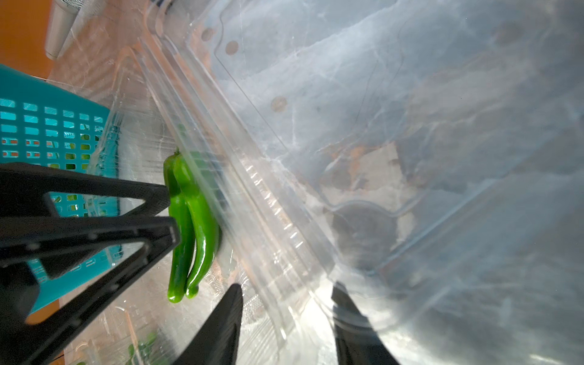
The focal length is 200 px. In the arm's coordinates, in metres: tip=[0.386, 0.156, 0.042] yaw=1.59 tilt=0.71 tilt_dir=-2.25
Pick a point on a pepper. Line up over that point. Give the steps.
Pepper: pixel (205, 224)
Going straight down, the gripper lands at: (315, 269)
Error right in the image ≈ -0.082 m
Error up in the image ≈ 0.017 m
Image right, in the arm's axes = (cos(yaw), sin(yaw)) = (cos(1.59), sin(1.59)) = (-0.019, 1.000)
Image up, in the arm's axes = (-sin(yaw), cos(yaw)) = (-1.000, -0.019)
Move = error right × image right + error up × image up = -0.082 × (-0.019, 1.000) + 0.017 × (-1.000, -0.019) = (-0.015, -0.082) m
Target = tip + move = (0.386, 0.156) + (-0.015, -0.082) = (0.371, 0.074) m
Length of the move = √((-0.015)² + (-0.082)²) = 0.083 m
Lined up already (within 0.02 m)? 0.083 ≥ 0.02, so no
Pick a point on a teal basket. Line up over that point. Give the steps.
Teal basket: pixel (51, 123)
Going straight down, the gripper lands at: (315, 269)
Error right in the image ≈ -0.271 m
Error up in the image ≈ 0.098 m
Image right, in the arm's axes = (cos(yaw), sin(yaw)) = (cos(1.59), sin(1.59)) = (-0.019, 1.000)
Image up, in the arm's axes = (-sin(yaw), cos(yaw)) = (-1.000, -0.019)
Move = error right × image right + error up × image up = -0.271 × (-0.019, 1.000) + 0.098 × (-1.000, -0.019) = (-0.093, -0.273) m
Target = tip + move = (0.386, 0.156) + (-0.093, -0.273) = (0.293, -0.117) m
Length of the move = √((-0.093)² + (-0.273)²) = 0.288 m
Lined up already (within 0.02 m)? 0.288 ≥ 0.02, so no
